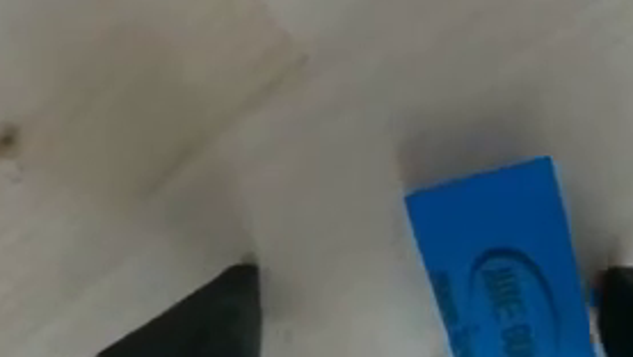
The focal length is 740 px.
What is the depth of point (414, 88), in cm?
10.2
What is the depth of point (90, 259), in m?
0.114
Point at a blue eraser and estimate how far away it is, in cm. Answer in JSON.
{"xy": [492, 227], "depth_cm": 10.5}
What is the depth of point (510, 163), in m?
0.105
